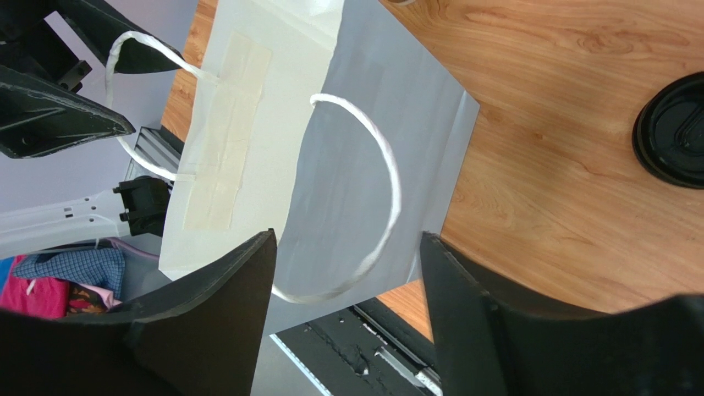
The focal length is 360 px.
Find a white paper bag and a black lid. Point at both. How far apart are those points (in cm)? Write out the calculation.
White paper bag: at (277, 157), depth ~ 31.7 cm
Black lid: at (668, 131), depth ~ 28.5 cm
Difference across the image ~ 32.4 cm
Depth difference = 31.7 - 28.5 = 3.2 cm
Total distance = sqrt(difference across the image**2 + depth difference**2) = sqrt(32.4**2 + 3.2**2) = 32.6 cm
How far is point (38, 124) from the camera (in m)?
0.222
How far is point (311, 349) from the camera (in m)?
0.512
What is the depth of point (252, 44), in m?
0.263
